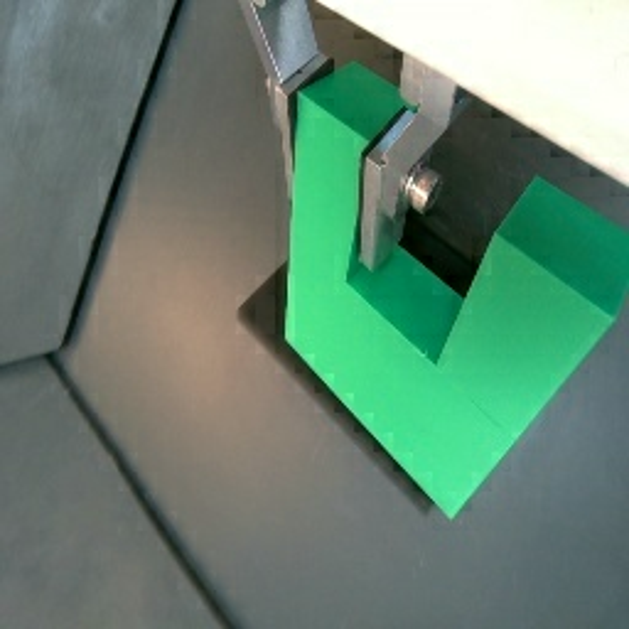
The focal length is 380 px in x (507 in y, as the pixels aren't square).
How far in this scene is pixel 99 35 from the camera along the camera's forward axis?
25.5cm

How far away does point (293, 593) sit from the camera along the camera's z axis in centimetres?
22.0

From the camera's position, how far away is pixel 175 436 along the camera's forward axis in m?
0.25

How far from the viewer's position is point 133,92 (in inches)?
10.70

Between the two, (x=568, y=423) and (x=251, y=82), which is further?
(x=251, y=82)

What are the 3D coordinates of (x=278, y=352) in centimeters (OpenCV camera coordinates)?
(-1.5, 1.5, 19.9)

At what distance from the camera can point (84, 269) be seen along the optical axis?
0.31 m

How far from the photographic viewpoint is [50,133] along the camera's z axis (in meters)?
0.27

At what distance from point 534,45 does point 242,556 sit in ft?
0.78

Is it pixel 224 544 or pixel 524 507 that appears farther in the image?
pixel 224 544

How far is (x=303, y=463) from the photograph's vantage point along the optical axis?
0.22m

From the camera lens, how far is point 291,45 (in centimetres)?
12.1

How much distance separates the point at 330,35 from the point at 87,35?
0.16 metres

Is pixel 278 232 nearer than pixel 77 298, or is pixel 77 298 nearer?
pixel 278 232

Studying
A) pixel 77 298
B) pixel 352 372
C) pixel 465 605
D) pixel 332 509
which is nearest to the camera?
pixel 352 372

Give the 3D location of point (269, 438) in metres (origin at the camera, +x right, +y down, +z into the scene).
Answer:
(-0.023, 0.056, 0.229)

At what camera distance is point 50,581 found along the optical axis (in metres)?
0.24

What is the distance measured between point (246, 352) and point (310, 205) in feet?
0.37

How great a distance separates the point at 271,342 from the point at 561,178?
151 mm

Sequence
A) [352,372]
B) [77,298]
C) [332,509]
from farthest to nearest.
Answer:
1. [77,298]
2. [332,509]
3. [352,372]

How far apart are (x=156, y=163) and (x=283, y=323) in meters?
0.14

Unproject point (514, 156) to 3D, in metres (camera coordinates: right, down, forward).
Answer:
(0.100, -0.057, 0.184)

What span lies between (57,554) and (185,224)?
186mm
